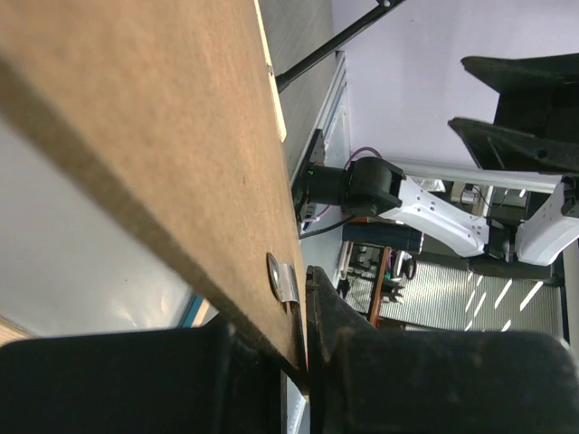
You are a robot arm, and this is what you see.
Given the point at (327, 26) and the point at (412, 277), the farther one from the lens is the point at (412, 277).
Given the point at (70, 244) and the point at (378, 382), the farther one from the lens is the point at (70, 244).
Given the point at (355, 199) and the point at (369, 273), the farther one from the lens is the point at (369, 273).
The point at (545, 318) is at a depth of 390.5 centimeters.
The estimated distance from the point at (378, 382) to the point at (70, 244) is 23.6 centimeters.
